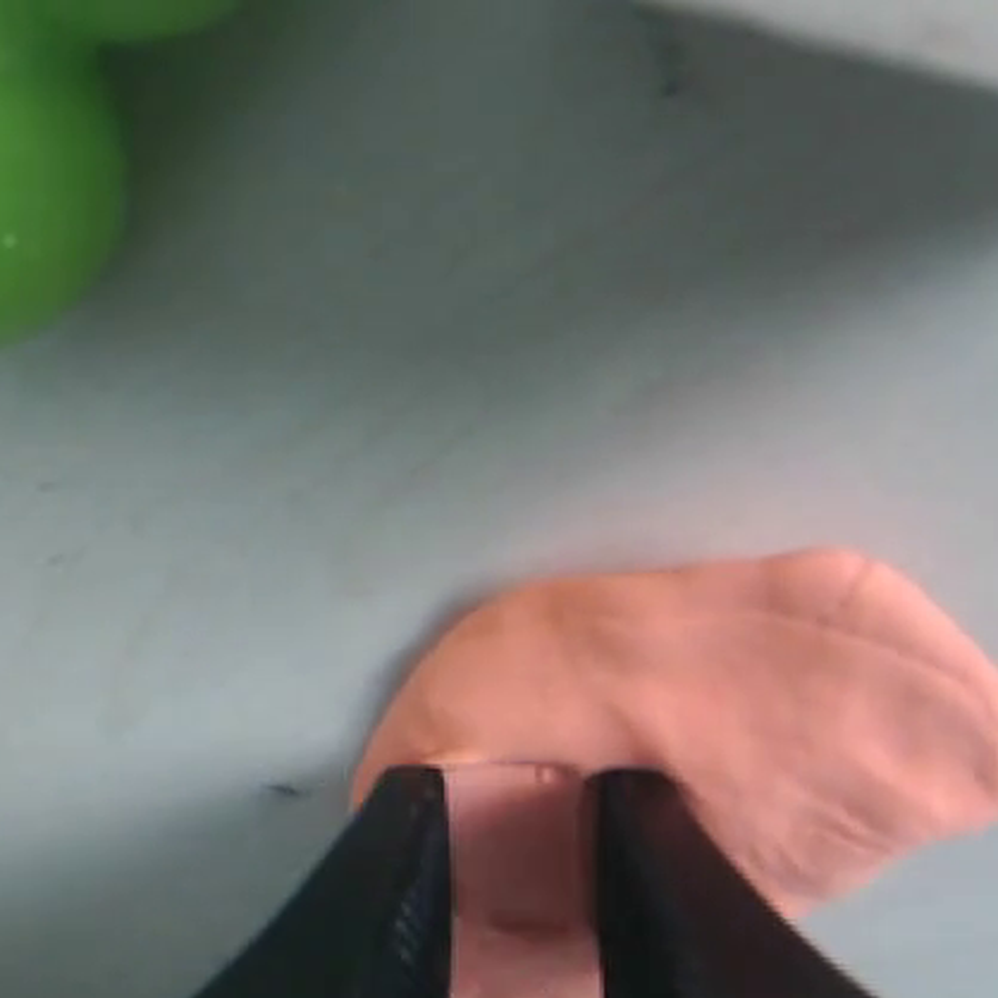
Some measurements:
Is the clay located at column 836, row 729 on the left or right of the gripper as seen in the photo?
right
